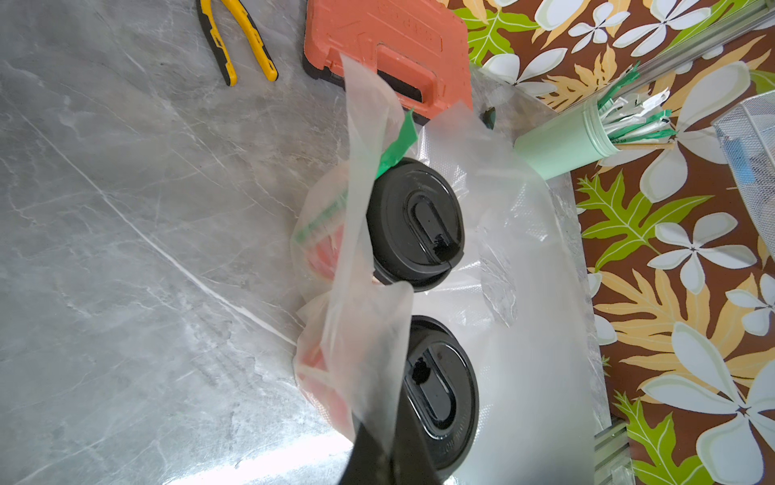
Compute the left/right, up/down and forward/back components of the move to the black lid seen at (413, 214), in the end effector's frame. right by 18mm, up by 21mm, forward by 104mm
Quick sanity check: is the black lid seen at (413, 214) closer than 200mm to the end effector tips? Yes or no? yes
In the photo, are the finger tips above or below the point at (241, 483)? above
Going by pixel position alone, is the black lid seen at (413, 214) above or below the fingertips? above
